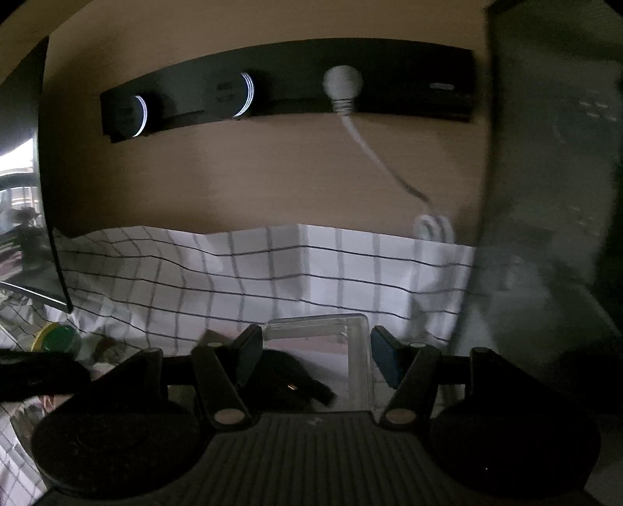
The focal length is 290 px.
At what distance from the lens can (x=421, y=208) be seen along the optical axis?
0.320m

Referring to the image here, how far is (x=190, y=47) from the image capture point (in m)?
0.269

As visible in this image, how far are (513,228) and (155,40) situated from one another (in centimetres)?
47.0

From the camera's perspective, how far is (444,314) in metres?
0.325

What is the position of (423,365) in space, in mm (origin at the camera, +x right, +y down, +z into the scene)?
(33, 31, 80)

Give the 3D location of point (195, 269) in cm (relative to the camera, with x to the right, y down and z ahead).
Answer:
(-16.6, 1.1, 38.7)

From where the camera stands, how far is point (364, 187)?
32.4cm

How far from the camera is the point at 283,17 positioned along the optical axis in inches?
9.51

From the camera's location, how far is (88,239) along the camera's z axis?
0.388 m

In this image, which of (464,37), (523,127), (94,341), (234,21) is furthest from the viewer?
(94,341)

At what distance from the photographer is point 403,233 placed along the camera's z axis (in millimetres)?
335

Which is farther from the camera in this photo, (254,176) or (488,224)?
(254,176)

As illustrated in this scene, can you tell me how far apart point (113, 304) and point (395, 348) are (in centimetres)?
47.0

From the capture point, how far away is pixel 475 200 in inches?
11.83

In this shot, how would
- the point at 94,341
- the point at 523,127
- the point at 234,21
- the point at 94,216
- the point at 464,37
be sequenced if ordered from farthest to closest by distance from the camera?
the point at 94,216
the point at 94,341
the point at 234,21
the point at 464,37
the point at 523,127

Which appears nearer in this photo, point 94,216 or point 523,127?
point 523,127

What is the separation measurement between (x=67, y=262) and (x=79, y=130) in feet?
0.883

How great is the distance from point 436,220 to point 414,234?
53mm

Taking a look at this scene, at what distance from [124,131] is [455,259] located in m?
0.444

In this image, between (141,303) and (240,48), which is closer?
(240,48)

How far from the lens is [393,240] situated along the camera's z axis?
308 mm

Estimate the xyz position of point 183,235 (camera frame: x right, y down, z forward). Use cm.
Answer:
(-16.7, -3.4, 34.7)

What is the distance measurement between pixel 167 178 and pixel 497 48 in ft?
1.366
